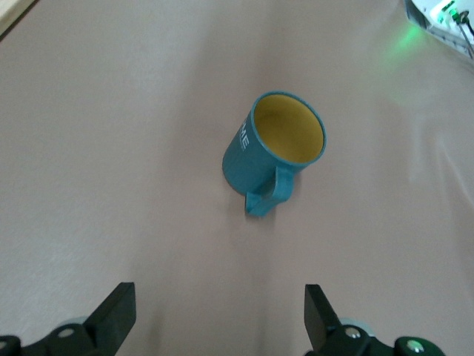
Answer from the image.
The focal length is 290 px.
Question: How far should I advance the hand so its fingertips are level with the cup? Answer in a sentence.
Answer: The approach-axis offset between the TCP and the cup is 14.7 centimeters.

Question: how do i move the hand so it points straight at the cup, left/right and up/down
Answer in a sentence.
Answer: For a straight-on approach to the cup, shift the end effector 5.3 centimeters right and 9.4 centimeters up.

